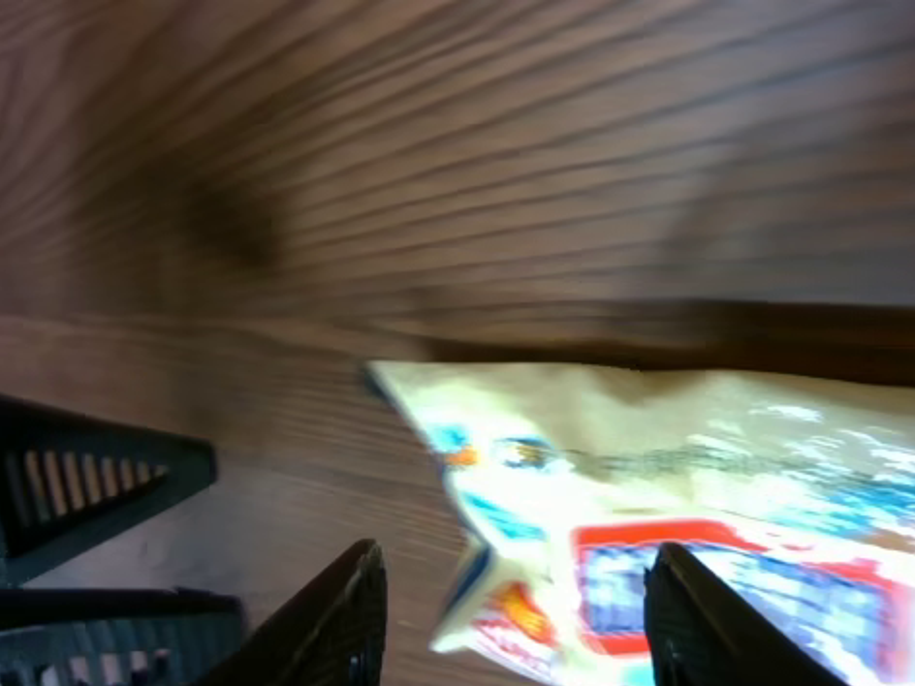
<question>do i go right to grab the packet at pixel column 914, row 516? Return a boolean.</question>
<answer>true</answer>
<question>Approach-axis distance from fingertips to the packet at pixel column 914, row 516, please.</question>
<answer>Still 46 mm.</answer>
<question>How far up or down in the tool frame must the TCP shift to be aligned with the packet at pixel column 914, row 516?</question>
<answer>Go 26 mm down.</answer>
